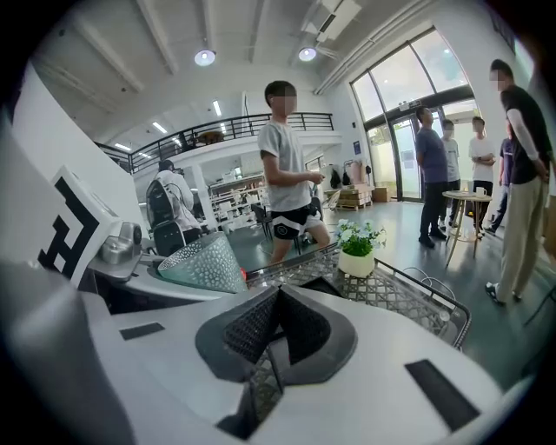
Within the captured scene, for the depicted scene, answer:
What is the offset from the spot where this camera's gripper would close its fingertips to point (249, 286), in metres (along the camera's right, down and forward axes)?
(-0.111, 0.206, 0.384)

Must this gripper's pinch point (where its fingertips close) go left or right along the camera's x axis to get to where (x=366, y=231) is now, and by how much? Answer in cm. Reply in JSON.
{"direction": "right", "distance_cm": 28.4}

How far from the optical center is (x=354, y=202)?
10.570ft

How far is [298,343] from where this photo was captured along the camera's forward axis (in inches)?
2.97

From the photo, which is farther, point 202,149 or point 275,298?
point 202,149

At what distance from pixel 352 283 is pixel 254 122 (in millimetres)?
4875

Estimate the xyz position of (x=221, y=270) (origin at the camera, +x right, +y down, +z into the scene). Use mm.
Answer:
(-49, 41, 101)

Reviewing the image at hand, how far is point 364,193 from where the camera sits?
10.411ft

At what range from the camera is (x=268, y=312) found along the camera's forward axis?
0.084 metres

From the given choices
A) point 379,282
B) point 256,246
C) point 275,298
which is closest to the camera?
point 275,298

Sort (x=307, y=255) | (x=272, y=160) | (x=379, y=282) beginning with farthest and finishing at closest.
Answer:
(x=272, y=160)
(x=307, y=255)
(x=379, y=282)

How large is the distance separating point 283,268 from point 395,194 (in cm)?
433.8

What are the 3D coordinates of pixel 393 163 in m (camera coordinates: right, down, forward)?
(3.292, -1.679, 2.910)

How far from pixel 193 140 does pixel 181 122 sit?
0.865m

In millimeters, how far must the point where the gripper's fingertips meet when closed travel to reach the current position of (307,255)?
530

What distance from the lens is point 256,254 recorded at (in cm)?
222.0

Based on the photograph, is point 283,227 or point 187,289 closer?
point 187,289

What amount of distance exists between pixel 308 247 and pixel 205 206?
11.217ft

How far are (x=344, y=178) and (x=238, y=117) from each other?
414.4 centimetres

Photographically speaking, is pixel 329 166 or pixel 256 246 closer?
pixel 256 246

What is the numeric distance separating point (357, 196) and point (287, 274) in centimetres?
338.8

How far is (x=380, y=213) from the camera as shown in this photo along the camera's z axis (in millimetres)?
2578

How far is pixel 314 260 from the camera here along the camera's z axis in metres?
0.571

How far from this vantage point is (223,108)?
11.104 feet

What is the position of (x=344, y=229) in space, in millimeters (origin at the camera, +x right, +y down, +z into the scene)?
(219, 24, 414)

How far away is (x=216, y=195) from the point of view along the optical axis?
3941 mm

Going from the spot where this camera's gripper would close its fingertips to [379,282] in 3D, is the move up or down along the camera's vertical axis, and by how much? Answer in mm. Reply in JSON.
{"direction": "down", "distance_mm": 142}
